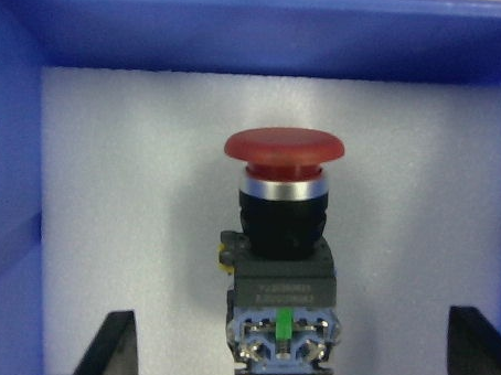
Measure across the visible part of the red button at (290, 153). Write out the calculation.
True size ≈ 4.0 cm
Edge pixels: (226, 153), (343, 153)
Size in the image = 343 − 226 = 117 px
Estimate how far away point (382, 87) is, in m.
0.19
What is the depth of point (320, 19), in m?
0.15
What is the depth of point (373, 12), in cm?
15.2
